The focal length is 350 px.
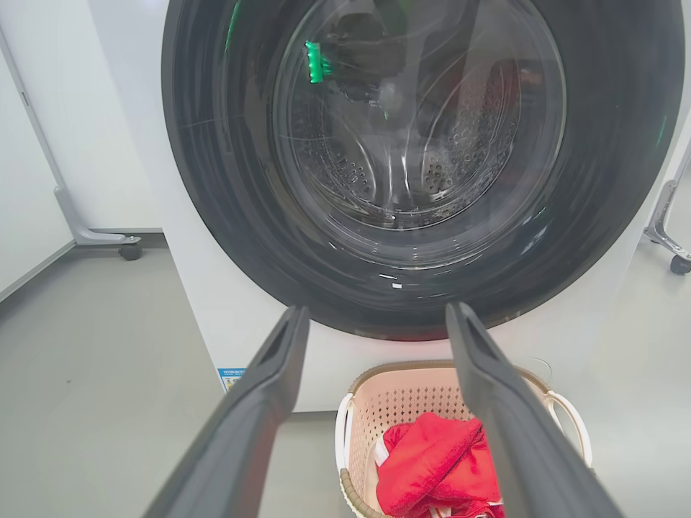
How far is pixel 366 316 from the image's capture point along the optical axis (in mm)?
413

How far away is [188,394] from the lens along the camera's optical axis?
0.541 meters

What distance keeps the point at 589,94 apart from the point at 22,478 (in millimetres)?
749

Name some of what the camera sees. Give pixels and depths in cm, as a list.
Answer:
- washing machine door [235,180]: 37.4 cm

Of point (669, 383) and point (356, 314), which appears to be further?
point (669, 383)

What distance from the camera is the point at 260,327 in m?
0.510

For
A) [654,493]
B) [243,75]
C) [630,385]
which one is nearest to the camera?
[243,75]

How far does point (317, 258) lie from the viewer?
0.402 meters

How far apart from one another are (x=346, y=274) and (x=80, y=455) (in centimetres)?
41.6

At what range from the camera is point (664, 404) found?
0.627 metres

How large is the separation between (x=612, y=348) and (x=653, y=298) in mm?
365

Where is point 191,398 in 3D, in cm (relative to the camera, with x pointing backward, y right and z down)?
(-53.6, -23.3, 21.3)

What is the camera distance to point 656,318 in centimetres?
86.7

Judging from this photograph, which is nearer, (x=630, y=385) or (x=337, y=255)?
(x=337, y=255)

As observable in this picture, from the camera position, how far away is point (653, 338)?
31.30 inches

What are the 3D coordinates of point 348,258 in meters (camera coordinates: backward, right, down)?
(-0.403, 0.005, 0.000)

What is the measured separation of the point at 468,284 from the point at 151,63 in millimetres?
392

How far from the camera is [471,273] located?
1.274ft
